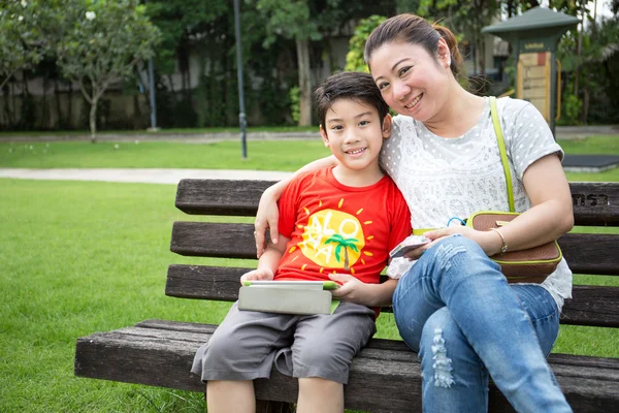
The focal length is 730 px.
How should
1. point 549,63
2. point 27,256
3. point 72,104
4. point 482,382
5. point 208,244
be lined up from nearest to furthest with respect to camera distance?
point 482,382, point 208,244, point 27,256, point 549,63, point 72,104

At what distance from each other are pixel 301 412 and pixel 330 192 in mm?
864

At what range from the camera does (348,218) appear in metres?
2.69

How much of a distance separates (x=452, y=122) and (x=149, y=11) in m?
31.2

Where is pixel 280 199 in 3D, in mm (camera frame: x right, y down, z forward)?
(-115, -26, 2871)

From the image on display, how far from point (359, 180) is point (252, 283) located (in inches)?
24.0

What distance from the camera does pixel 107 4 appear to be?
2459 cm

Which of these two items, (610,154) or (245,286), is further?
(610,154)

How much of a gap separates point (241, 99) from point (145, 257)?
1189 centimetres

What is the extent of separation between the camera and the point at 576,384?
2072mm

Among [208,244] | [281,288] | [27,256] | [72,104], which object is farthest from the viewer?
[72,104]

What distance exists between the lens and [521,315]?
198 centimetres

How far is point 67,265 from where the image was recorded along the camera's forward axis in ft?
19.6

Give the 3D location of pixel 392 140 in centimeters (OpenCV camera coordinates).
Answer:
(31, -25, 277)

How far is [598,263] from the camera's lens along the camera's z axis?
2.77m

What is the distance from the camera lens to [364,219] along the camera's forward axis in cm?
267

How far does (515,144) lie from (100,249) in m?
5.04

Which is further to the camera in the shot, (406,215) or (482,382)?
(406,215)

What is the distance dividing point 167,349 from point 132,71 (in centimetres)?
3314

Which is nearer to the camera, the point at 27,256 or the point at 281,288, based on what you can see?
the point at 281,288

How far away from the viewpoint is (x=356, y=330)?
2406 mm

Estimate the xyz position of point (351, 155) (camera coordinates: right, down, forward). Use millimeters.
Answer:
(152, -186, 2670)

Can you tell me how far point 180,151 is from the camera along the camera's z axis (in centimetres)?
2019
